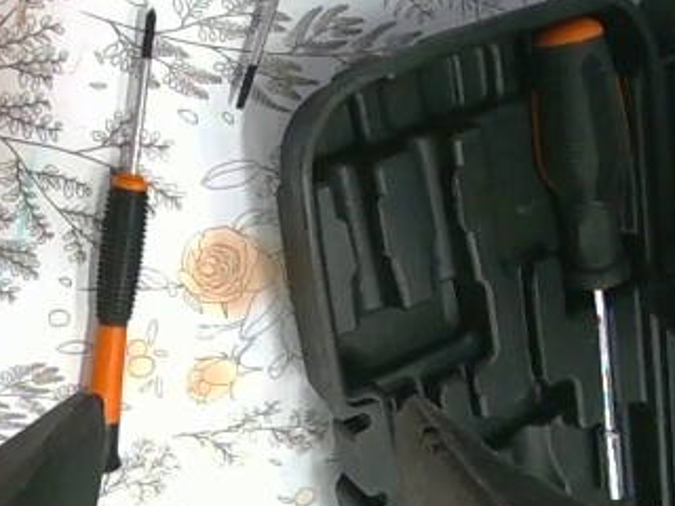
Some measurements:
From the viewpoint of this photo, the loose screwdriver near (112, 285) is 243 millimeters away.
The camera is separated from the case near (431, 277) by 285 millimeters.
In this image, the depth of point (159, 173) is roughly 254 millimeters.
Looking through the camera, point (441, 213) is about 279 millimeters away.
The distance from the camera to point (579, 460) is 342 millimeters.
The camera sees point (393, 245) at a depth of 266 millimeters.
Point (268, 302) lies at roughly 281 millimeters from the camera.
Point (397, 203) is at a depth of 264 millimeters.
